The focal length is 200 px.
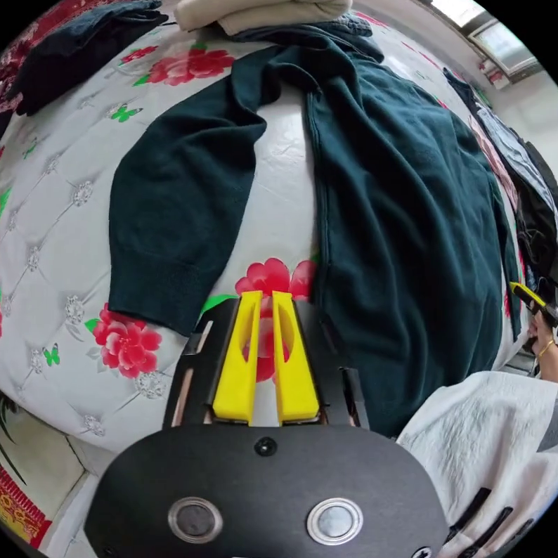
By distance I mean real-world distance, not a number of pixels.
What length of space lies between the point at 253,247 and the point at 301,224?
0.179 ft

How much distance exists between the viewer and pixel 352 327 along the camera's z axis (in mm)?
191

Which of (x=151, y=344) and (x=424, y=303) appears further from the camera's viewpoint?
(x=424, y=303)

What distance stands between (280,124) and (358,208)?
0.142 m

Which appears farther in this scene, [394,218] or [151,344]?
[394,218]

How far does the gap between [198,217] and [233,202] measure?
37mm

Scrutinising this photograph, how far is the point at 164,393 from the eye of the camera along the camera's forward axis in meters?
0.157

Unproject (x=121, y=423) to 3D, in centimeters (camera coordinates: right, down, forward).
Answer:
(-17.8, 16.2, 14.0)

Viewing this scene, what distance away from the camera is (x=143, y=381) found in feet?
0.506

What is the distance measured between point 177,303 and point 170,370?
68mm

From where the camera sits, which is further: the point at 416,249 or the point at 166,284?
the point at 416,249

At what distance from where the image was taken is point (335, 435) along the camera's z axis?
4.6 cm

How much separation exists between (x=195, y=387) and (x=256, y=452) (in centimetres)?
3.5

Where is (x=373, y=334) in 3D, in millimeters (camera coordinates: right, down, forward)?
(101, 57, 191)

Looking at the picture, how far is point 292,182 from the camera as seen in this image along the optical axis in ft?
0.652

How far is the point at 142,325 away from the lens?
0.533 ft

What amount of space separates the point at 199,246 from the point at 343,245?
142mm

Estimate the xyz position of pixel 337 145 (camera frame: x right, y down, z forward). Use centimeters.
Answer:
(7.3, -16.4, 20.7)

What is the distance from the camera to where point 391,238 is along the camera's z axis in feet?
0.689

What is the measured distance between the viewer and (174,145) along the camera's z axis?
0.176 metres

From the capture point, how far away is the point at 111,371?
14.8 centimetres
